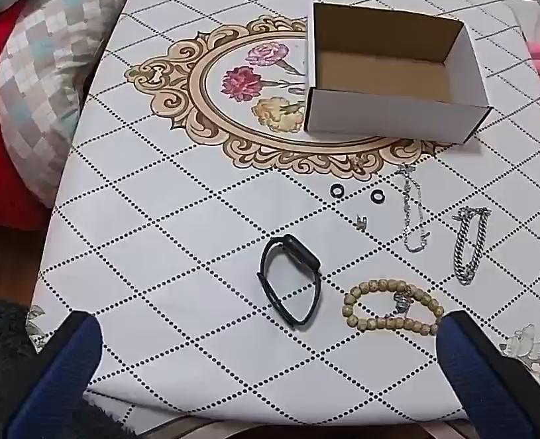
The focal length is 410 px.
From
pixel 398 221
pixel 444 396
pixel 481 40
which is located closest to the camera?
pixel 444 396

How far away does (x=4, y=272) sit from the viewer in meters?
0.765

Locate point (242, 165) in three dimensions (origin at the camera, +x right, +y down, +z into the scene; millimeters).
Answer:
(-26, -51, 384)

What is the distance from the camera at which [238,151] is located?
38.9cm

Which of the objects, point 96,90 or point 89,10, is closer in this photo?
point 96,90

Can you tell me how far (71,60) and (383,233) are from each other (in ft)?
1.382

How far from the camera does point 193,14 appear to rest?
455 mm

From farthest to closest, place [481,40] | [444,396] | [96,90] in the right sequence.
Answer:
[481,40] → [96,90] → [444,396]

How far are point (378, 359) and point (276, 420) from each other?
3.92 inches

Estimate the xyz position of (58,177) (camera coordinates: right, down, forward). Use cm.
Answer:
(-26.8, -5.0, 46.4)

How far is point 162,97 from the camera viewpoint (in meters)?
0.411

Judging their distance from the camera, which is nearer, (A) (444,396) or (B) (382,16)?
(A) (444,396)

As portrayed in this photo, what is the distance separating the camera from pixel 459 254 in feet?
1.160

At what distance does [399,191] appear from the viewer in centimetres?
37.8

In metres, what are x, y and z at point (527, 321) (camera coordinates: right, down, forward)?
(0.251, 0.103, 0.333)

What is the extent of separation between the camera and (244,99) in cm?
41.0

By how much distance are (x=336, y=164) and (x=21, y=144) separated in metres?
0.371

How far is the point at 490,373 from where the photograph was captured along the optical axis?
0.263ft

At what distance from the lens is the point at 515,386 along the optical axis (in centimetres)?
7.3

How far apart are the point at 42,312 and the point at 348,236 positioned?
0.960ft

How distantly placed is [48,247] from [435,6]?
0.558 m

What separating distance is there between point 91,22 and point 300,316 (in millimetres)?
454

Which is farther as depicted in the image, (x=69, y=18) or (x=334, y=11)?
(x=69, y=18)
